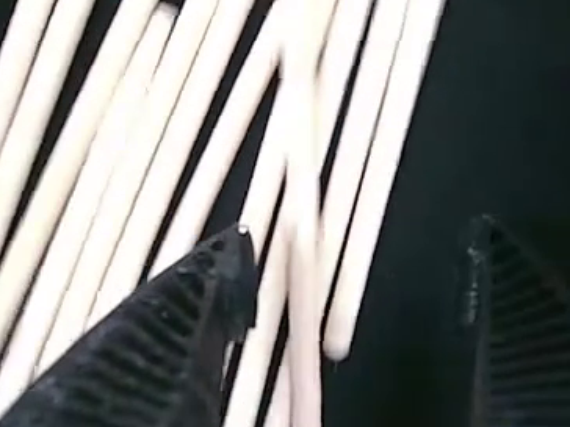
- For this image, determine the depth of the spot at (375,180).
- The camera is 14.2 cm from the spot at (375,180).
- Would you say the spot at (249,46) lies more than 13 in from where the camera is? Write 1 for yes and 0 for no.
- 0
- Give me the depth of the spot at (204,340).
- The spot at (204,340) sits about 10.7 cm away.
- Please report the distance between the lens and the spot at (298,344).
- It's 14.8 cm away.
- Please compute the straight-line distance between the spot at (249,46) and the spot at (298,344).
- The distance is about 6.1 cm.
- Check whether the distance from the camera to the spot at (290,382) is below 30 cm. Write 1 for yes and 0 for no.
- 1
